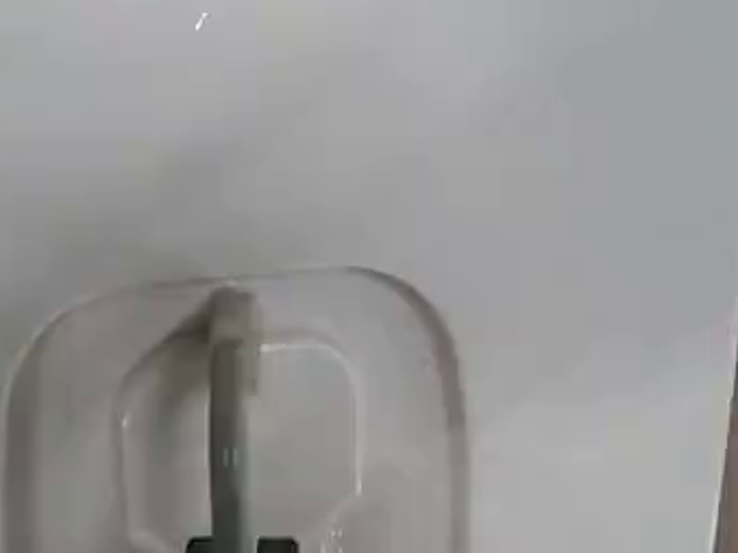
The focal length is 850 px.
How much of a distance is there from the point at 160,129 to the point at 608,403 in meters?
0.123

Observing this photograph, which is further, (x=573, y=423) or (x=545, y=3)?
(x=573, y=423)

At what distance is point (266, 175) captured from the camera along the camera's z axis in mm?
160

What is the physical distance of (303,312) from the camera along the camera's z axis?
0.172 metres

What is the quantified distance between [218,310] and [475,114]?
0.064 meters

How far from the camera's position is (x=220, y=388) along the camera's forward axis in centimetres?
15.9

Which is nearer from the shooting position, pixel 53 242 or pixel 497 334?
pixel 53 242

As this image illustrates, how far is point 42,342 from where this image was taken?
0.509 feet

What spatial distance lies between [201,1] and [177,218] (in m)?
0.040

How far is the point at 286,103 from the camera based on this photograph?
0.157 m

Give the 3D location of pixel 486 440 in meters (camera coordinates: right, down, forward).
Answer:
(0.026, 0.037, 0.193)

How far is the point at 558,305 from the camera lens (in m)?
0.191

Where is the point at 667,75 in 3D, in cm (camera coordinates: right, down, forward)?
(6.2, -4.2, 18.2)

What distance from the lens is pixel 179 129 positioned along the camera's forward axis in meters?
0.152

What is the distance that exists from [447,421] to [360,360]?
26mm

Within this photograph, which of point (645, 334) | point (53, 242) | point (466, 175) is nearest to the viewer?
point (53, 242)

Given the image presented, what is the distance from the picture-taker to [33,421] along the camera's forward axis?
15.8 centimetres

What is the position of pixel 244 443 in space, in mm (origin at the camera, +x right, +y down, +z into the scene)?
(-24, 32, 161)

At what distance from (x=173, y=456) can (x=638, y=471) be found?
11.6 cm

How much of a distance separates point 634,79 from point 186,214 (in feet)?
0.318

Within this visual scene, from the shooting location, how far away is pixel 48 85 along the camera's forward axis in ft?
0.468

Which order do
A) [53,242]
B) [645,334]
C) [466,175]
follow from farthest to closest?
1. [645,334]
2. [466,175]
3. [53,242]

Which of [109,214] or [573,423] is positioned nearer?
[109,214]
